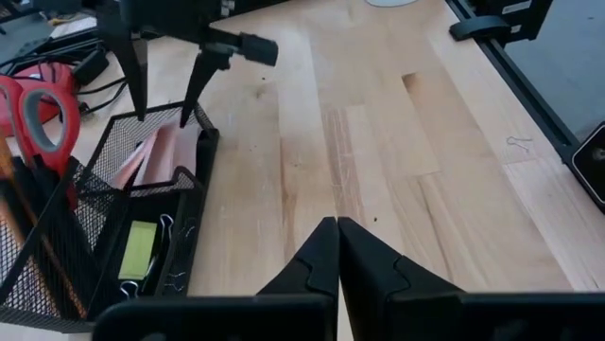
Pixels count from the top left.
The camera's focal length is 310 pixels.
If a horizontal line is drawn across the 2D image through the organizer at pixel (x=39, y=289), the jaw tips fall above it.
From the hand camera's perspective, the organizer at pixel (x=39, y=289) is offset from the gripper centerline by 8.7 centimetres down.
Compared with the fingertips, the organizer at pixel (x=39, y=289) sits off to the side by 18.9 centimetres to the left.
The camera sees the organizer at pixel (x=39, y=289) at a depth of 20.3 centimetres.
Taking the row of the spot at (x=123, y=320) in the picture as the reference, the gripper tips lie above it.
